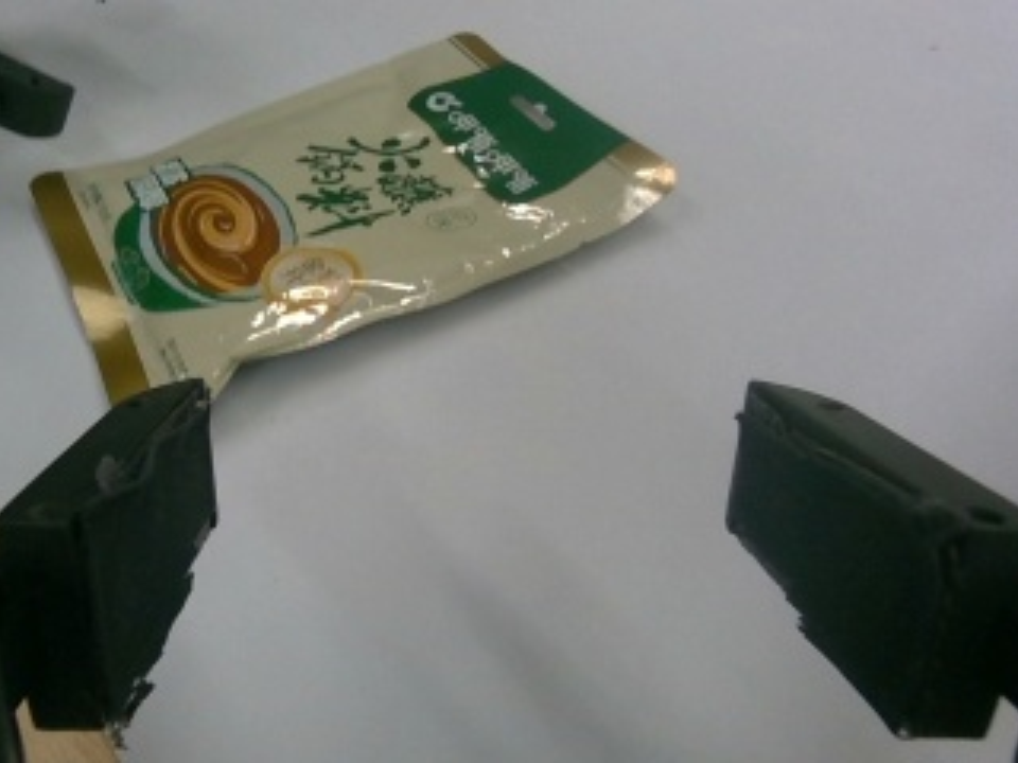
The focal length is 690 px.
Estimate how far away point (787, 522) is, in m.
0.082
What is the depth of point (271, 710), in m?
0.155
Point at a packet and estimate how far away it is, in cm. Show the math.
Location: (424, 176)
Opposite edges: (79, 301), (606, 124)
Apparent size = sqrt((606 - 79)^2 + (301 - 124)^2) = 556 px
Actual size ≈ 18.3 cm
Depth = focal length * actual size / apparent size = 690 * 18.3 / 556 = 22.7 cm
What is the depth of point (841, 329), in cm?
20.6
